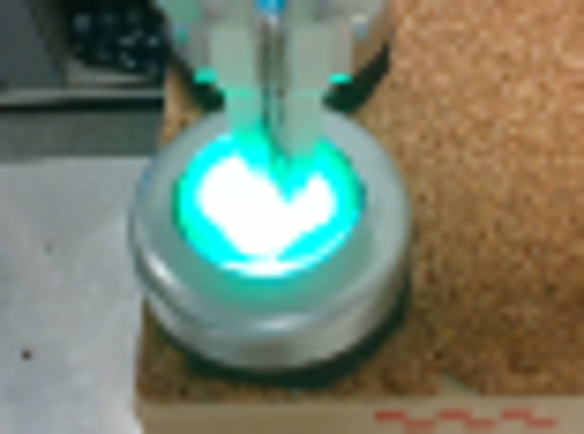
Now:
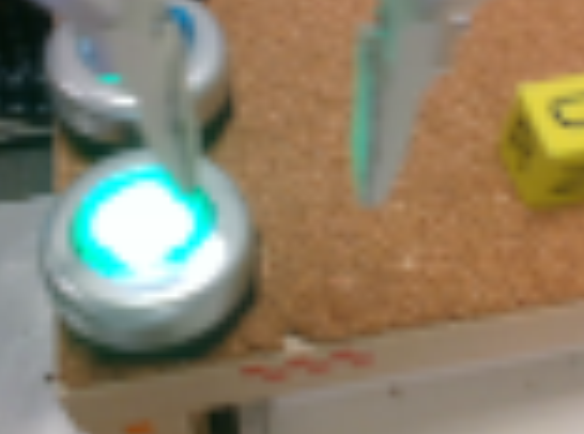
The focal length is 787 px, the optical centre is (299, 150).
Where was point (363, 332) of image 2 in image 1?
[550, 387]
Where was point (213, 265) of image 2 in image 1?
[354, 270]
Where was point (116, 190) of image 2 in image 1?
[234, 149]
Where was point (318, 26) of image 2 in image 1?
out of view
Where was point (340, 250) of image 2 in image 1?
[523, 267]
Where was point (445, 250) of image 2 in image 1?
out of view
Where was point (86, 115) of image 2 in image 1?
[206, 49]
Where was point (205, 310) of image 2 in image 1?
[336, 329]
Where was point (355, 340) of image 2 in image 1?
[538, 396]
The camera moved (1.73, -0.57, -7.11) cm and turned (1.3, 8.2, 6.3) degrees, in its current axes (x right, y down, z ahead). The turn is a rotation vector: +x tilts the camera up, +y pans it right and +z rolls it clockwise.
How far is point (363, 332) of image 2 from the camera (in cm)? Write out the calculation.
Match in image 1: (550, 387)
Lens distortion: small
Without the rotation = (550, 387) rotated by (-1.3, -8.2, -6.3) degrees = (456, 375)
Shift in x = 456 − 363 = 93 px
Pixels from centre = 456 − 299 = 157 px
Depth = (focal length × move right − pixels from centre × move ahead) ÷ shift = (787 × 1.73 − 157 × (-7.11)) ÷ 93 = (1361.51 − (-1116.27)) ÷ 93 = 2477.78 ÷ 93 = 26.6 cm
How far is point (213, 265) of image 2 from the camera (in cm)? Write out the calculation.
Match in image 1: (354, 270)
Lens distortion: small
Without the rotation = (354, 270) rotated by (-1.3, -8.2, -6.3) degrees = (255, 288)
Shift in x = 255 − 213 = 42 px
Pixels from centre = 255 − 299 = -44 px
Depth = (focal length × move right − pixels from centre × move ahead) ÷ shift = (787 × 1.73 − (-44) × (-7.11)) ÷ 42 = (1361.51 − 312.84) ÷ 42 = 1048.67 ÷ 42 = 25.0 cm
